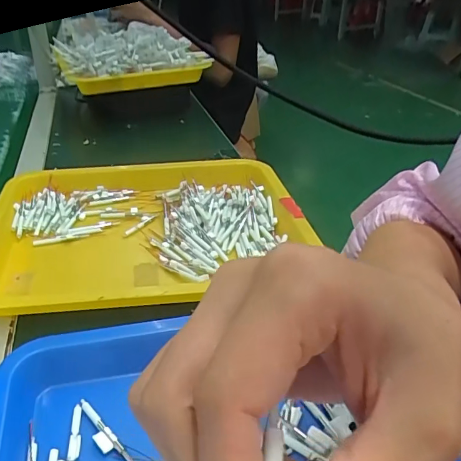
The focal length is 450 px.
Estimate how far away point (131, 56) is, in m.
0.826
